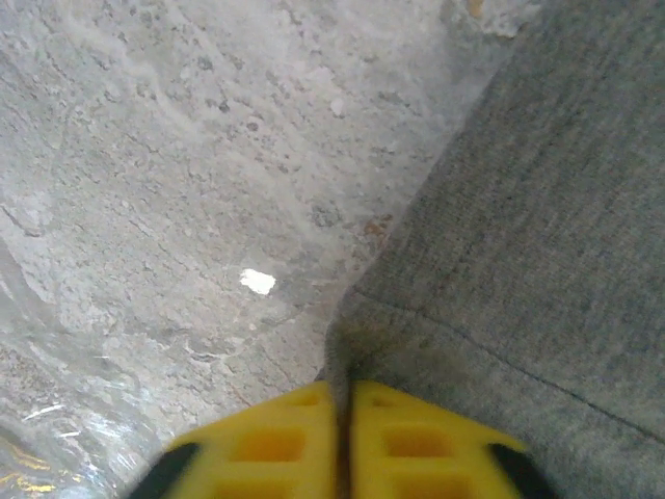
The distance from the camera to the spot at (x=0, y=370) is 140mm.
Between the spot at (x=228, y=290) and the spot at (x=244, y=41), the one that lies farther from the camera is the spot at (x=228, y=290).
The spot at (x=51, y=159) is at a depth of 110mm.
